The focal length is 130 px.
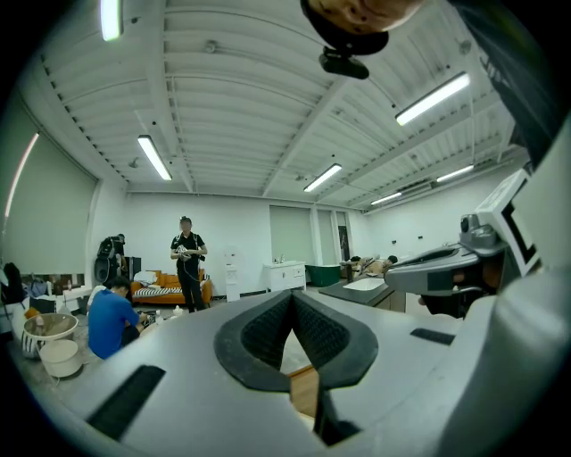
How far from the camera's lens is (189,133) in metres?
1.494

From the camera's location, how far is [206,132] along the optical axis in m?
1.568

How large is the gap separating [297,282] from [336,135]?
3288 millimetres

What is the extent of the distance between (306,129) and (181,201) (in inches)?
128.30

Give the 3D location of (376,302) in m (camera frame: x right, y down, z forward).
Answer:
(0.586, 0.504, 0.746)

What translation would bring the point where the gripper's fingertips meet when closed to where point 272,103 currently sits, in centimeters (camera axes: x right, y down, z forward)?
(-21.6, -156.6, 120.0)

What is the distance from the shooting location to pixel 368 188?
401.9 centimetres

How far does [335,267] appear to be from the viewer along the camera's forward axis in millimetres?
3849

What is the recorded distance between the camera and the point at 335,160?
2.553m

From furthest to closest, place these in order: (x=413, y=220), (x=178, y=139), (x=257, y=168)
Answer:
(x=413, y=220), (x=257, y=168), (x=178, y=139)

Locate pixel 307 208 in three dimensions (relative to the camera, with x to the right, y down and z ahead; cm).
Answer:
(60.3, -63.5, 451.4)

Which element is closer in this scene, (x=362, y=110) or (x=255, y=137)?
(x=362, y=110)

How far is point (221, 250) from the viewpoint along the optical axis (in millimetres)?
3074

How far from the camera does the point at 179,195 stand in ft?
9.303

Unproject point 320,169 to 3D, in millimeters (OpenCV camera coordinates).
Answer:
(700, -1305, 2857)

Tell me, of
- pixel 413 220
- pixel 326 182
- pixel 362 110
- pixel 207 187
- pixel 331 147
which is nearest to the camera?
pixel 362 110

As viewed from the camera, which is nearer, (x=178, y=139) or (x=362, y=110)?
(x=362, y=110)

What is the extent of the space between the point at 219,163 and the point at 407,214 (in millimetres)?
6244

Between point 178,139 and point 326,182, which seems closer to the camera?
point 178,139

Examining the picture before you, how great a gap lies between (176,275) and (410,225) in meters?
7.419

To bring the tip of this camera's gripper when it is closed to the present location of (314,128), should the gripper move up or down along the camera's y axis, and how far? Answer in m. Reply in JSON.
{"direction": "up", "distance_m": 1.392}

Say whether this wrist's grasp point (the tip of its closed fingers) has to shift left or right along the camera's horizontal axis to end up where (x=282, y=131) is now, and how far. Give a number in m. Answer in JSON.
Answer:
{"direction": "left", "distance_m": 0.116}

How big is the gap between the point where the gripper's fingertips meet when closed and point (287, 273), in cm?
331.7

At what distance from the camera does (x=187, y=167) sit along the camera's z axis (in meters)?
2.244

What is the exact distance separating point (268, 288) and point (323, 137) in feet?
11.158

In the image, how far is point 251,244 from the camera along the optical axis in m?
3.425

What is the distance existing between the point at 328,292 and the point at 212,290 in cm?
293.9
